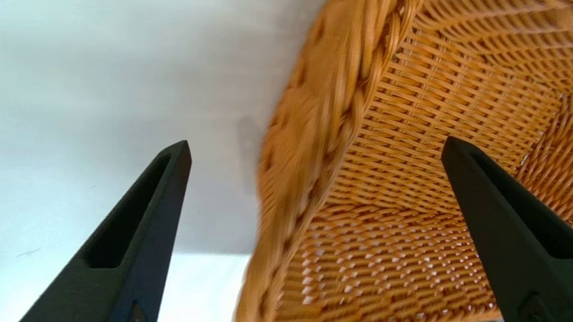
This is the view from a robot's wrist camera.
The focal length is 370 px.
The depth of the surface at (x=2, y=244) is 18.5 cm.
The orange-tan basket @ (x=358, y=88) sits 10.6 cm from the camera.
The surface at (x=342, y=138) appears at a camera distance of 11.3 cm.
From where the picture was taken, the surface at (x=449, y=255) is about 24.9 cm away.
